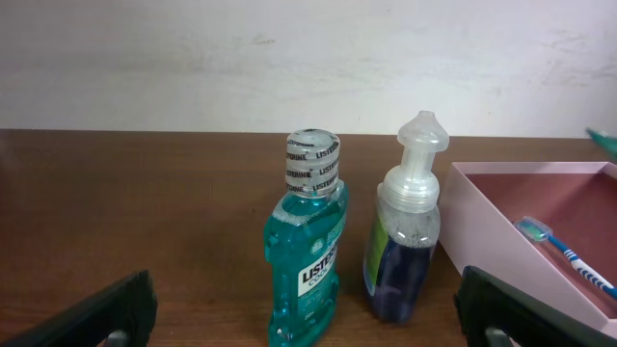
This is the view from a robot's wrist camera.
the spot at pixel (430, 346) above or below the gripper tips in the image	below
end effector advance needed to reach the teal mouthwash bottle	3.1 inches
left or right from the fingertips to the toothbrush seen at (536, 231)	right
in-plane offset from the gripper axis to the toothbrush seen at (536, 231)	right 11.0 inches / down 6.3 inches
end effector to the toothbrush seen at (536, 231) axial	9.5 inches
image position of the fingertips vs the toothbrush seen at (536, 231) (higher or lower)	lower
